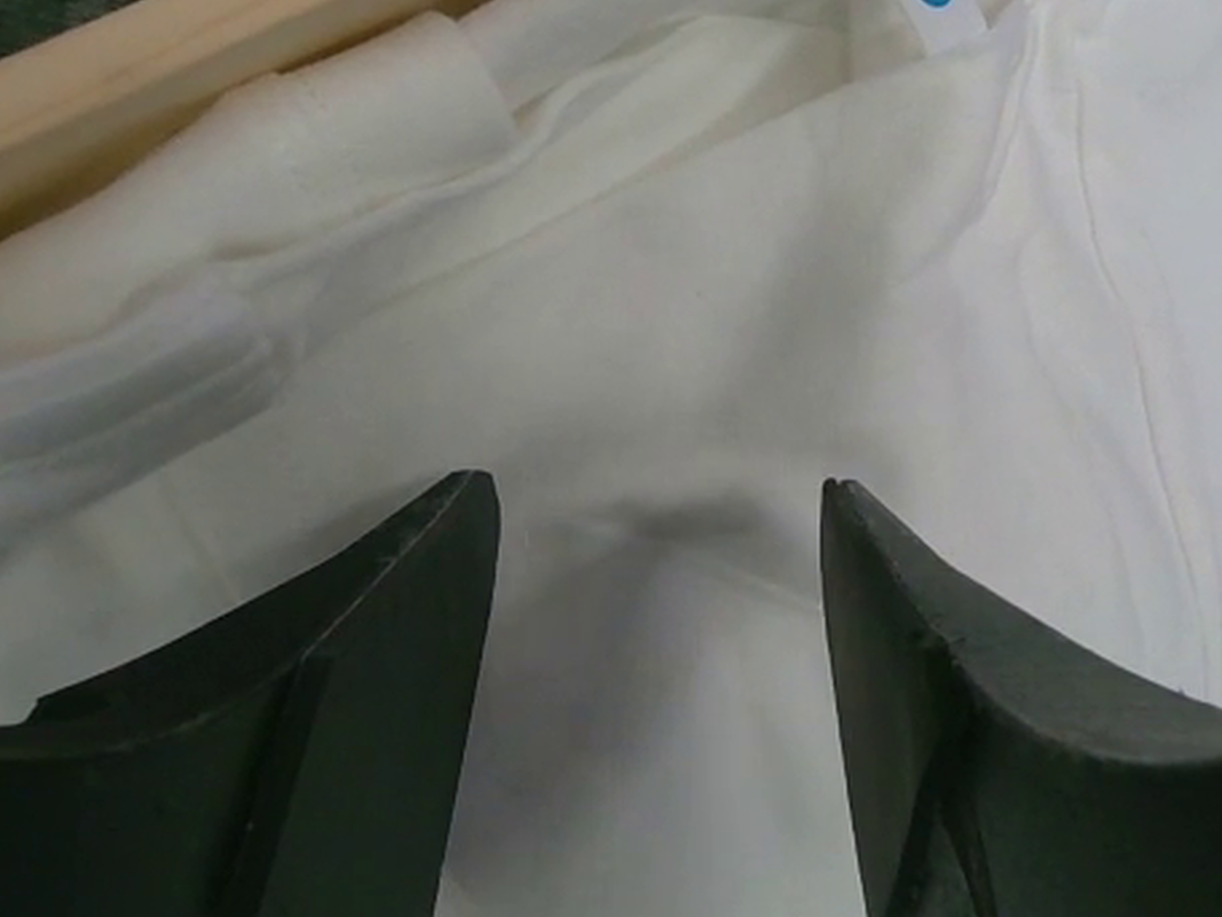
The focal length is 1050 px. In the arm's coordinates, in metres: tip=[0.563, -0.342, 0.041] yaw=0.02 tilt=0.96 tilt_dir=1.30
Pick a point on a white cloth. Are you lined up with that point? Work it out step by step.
White cloth: pixel (652, 242)
Spot straight below the gripper: (627, 489)
Gap right in the picture ≈ 0.004 m
Gap up in the picture ≈ 0.039 m
Picture right, in the arm's axes = (cos(yaw), sin(yaw)) = (cos(0.02), sin(0.02)) = (1.000, 0.020)
Picture up, in the arm's axes = (-sin(yaw), cos(yaw)) = (-0.020, 1.000)
Move = gap right × picture right + gap up × picture up = 0.004 × (1.000, 0.020) + 0.039 × (-0.020, 1.000) = (0.003, 0.039) m
New position = tip + move = (0.563, -0.342) + (0.003, 0.039) = (0.566, -0.303) m
Length of the move = √(0.003² + 0.039²) = 0.039 m
Lined up (within 0.02 m)? 0.039 ≥ 0.02, so no
